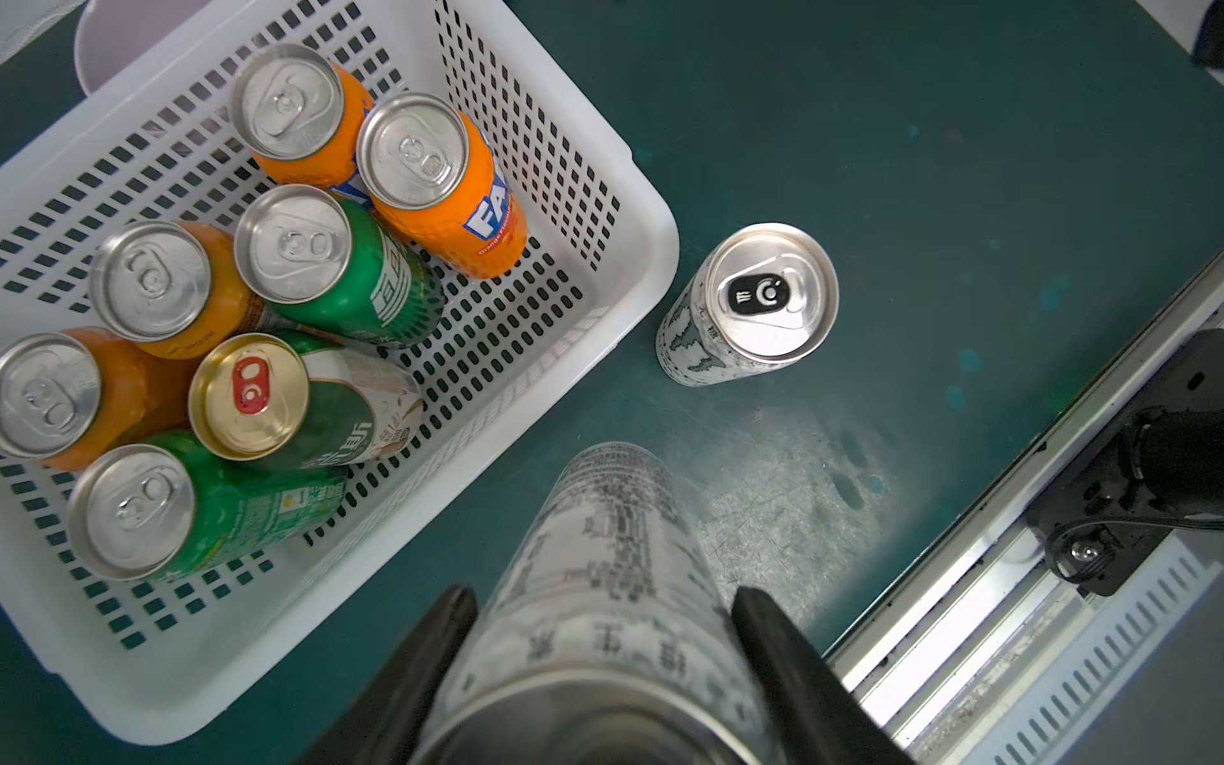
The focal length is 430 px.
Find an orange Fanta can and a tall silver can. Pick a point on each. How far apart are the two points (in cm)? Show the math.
Orange Fanta can: at (435, 182), depth: about 20.1 cm
Tall silver can: at (750, 317), depth: about 17.2 cm
Gap in the image plane: about 15.1 cm
Depth gap = 20.1 - 17.2 = 2.9 cm
Distance = sqrt(gap in the image plane^2 + depth gap^2) = sqrt(15.1^2 + 2.9^2) = 15.4 cm
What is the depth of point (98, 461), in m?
0.19
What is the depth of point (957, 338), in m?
0.32
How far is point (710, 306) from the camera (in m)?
0.17
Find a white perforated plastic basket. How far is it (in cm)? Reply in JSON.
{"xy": [159, 651], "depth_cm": 21.5}
